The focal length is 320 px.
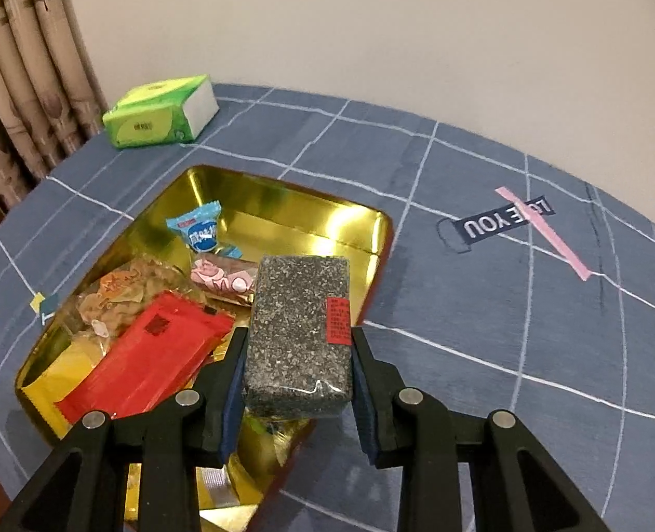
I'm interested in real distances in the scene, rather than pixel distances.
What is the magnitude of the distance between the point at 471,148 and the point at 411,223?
16.2 centimetres

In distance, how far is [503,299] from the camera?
22.2 centimetres

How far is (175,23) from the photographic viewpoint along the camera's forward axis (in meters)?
0.40

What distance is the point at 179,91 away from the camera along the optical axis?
0.32 metres

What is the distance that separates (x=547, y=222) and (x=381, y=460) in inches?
12.14

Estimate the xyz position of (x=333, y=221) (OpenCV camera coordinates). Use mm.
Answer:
(4, -33, 234)

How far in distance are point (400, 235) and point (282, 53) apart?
336 mm

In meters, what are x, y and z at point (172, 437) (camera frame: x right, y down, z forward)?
(-0.034, 0.040, 0.059)

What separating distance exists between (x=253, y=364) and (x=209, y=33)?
0.54m

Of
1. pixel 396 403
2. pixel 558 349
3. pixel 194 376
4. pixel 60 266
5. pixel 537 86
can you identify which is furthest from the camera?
pixel 537 86

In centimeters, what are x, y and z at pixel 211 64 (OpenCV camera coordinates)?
(-19.4, -34.9, 44.5)

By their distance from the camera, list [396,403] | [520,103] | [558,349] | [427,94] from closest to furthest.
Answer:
[396,403] < [558,349] < [520,103] < [427,94]

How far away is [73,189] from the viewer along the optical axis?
1.018 ft

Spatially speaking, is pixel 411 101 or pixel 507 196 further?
pixel 411 101

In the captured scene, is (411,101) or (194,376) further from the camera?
(411,101)

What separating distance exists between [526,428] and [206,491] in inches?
5.20

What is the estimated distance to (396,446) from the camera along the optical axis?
0.07m

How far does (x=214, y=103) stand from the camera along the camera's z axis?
1.256 feet

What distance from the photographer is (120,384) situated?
0.13 meters

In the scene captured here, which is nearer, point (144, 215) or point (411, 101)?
point (144, 215)

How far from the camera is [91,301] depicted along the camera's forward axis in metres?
0.16

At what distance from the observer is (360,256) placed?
0.799ft

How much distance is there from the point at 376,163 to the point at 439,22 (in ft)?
0.66
